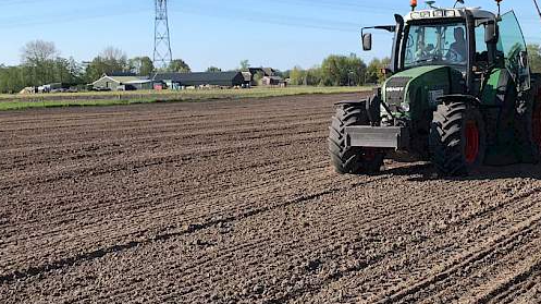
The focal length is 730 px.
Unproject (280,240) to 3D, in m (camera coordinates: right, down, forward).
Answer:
(0.09, 0.75, 6.20)

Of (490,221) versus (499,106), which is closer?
(490,221)

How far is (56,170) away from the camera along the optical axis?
1115cm

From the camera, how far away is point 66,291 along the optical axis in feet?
16.5

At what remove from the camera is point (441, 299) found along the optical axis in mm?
4580

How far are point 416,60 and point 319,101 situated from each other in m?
26.9

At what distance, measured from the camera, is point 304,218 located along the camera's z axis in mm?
7040

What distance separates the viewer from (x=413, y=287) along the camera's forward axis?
483cm

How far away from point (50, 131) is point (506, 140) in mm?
12023

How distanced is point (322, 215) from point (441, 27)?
3.95 m

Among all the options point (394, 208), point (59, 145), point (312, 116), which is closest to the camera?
point (394, 208)

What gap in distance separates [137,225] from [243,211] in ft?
3.49

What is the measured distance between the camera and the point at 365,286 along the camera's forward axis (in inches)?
193

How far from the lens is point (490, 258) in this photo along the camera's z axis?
17.8 feet

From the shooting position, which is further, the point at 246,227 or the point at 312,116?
the point at 312,116

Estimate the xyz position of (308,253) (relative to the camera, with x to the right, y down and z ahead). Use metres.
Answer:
(0.31, 0.80, 5.76)

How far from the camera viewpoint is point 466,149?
355 inches

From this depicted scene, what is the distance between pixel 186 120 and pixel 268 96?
945 inches

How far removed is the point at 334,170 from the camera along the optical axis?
1014 centimetres

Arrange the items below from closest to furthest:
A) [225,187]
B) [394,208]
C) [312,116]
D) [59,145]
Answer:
[394,208] → [225,187] → [59,145] → [312,116]

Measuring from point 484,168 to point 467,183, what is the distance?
1.43m

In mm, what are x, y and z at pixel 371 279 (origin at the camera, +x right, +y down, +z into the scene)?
(706, 887, 5038)

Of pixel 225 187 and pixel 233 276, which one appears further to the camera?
pixel 225 187
